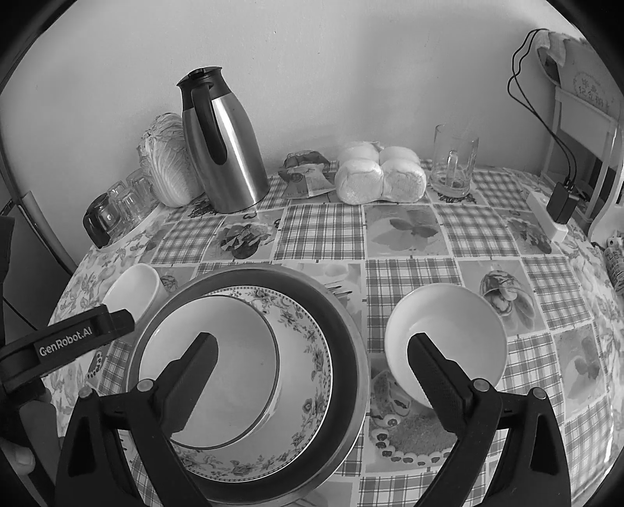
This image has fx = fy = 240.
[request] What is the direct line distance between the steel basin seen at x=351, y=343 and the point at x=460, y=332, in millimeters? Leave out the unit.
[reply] 113
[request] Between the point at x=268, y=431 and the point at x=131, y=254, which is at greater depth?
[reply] point at x=131, y=254
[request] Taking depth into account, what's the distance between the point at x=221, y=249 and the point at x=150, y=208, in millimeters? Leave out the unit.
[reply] 319
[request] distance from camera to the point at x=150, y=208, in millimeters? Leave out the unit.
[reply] 491
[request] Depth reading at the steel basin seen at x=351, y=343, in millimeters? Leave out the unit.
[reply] 174
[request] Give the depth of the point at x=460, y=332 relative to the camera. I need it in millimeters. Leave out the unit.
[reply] 189
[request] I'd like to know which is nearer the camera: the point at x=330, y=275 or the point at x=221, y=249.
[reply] point at x=330, y=275
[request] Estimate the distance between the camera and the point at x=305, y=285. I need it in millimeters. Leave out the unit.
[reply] 220
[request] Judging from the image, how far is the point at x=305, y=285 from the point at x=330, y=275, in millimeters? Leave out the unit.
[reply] 82
